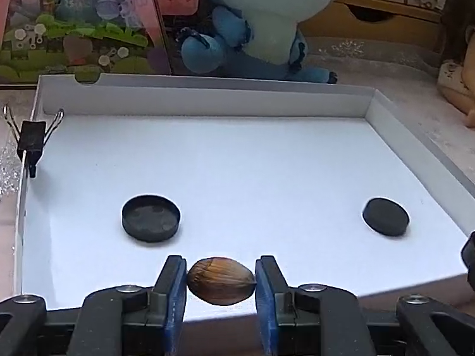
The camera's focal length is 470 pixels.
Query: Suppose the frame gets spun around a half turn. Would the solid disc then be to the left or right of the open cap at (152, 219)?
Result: Left.
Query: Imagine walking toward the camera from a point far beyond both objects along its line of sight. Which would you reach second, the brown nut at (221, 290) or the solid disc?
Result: The brown nut.
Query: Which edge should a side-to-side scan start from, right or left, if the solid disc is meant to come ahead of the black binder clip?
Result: Right.
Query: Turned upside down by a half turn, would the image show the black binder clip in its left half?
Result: No.
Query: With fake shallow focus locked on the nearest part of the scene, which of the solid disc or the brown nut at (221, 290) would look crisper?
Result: The brown nut.
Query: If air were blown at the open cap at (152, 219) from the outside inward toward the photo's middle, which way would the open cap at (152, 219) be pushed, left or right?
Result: Right.
